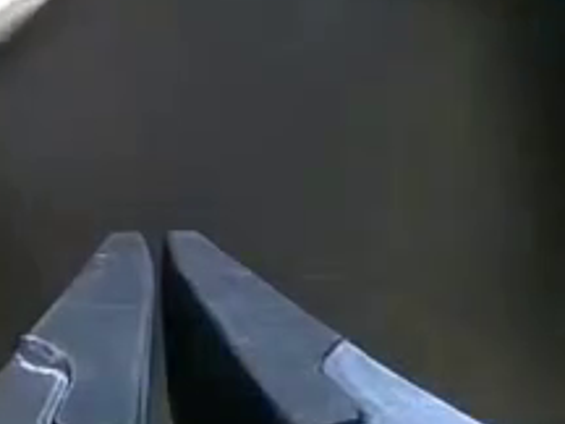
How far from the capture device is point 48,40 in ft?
0.585

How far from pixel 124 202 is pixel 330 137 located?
52 mm

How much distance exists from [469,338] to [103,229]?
0.305ft

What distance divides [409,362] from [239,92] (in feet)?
0.245

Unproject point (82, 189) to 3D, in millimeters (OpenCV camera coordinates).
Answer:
(-44, -5, 182)

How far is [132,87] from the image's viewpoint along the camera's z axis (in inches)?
7.32

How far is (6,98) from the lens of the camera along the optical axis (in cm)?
17.5

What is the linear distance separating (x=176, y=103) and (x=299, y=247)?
44 millimetres

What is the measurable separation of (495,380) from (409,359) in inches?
0.93

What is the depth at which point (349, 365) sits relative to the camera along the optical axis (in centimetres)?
7.5

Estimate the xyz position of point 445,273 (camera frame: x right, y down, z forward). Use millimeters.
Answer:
(37, 14, 218)

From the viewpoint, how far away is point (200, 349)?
8.5cm

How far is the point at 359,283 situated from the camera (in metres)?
0.208

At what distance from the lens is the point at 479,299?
221 mm

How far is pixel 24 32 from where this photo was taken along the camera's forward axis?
0.176 m

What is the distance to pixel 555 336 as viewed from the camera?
0.230 m

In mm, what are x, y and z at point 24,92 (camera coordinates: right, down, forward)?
(-55, -26, 176)
